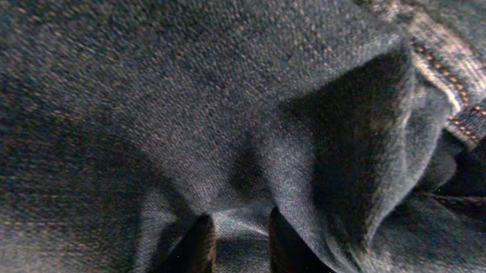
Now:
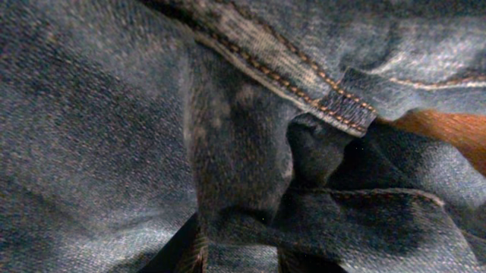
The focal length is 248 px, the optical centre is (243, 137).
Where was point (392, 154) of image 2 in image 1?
out of view
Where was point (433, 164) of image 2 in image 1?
out of view
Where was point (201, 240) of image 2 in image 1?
on the gripper
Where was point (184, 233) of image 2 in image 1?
on the gripper
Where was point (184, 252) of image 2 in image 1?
on the gripper
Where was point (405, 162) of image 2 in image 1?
out of view
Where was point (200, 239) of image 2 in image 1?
on the gripper
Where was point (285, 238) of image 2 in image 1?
on the gripper
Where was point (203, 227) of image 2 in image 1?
on the gripper
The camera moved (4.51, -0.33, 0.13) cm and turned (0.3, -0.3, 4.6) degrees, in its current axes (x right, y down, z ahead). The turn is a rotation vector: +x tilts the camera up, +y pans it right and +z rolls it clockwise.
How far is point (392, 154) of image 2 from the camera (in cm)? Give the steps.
Same point in image 1: out of view, so can't triangulate
Depth ≈ 10.0 cm
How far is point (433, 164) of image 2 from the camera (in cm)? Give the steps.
Same point in image 1: out of view, so can't triangulate
Depth ≈ 9.8 cm
